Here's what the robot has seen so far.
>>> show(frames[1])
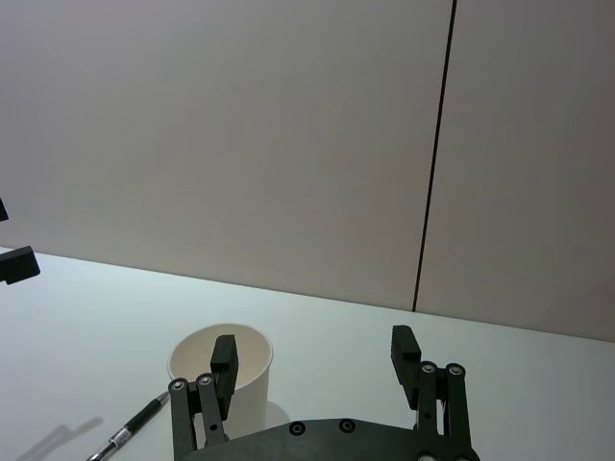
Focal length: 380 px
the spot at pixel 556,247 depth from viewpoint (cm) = 48.3
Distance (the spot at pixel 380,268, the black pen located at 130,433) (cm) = 37.7
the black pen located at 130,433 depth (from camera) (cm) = 38.6
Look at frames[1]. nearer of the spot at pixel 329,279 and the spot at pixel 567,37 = spot at pixel 567,37
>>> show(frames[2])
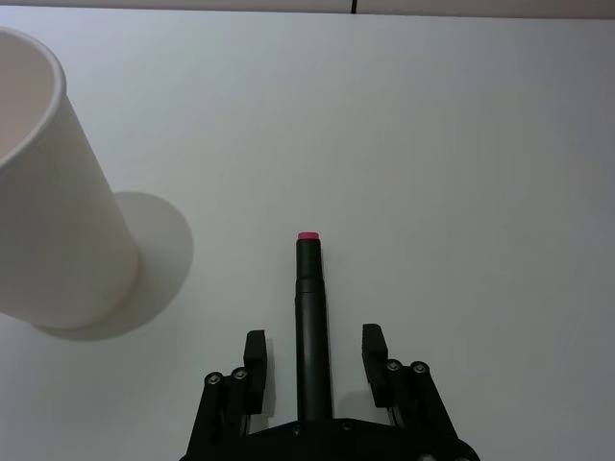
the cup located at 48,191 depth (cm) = 13.0
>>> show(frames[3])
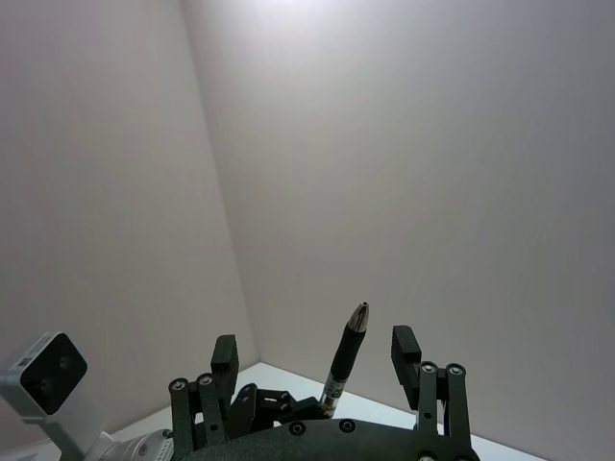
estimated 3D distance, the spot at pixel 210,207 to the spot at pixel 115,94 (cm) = 31.6
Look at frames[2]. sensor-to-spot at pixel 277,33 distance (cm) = 34.8
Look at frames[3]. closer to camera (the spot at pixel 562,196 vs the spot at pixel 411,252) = spot at pixel 562,196
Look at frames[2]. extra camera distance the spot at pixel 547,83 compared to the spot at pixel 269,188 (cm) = 6.5
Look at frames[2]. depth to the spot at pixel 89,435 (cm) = 18.8
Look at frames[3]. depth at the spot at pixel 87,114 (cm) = 74.7
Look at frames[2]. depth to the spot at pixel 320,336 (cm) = 19.8
